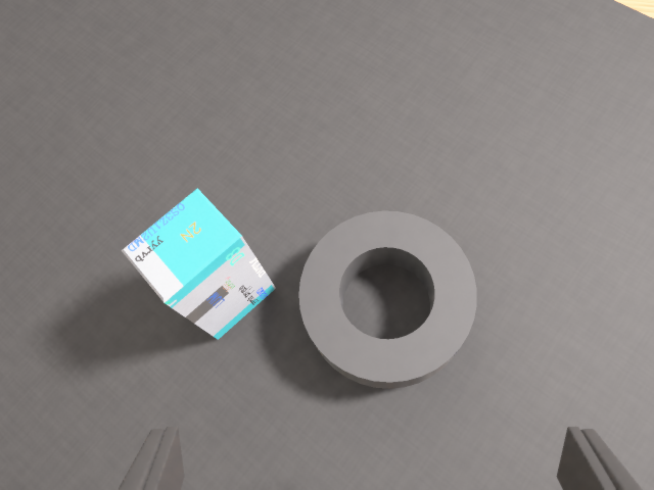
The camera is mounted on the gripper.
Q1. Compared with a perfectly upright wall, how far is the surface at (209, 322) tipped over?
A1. ~0 degrees

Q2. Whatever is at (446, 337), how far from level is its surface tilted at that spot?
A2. ~0 degrees

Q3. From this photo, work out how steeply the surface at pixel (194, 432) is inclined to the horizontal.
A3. ~0 degrees

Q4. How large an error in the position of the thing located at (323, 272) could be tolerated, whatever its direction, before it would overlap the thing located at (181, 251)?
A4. ~12 mm

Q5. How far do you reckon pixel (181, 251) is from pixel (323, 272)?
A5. ~52 mm

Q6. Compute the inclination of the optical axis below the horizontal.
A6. ~69 degrees

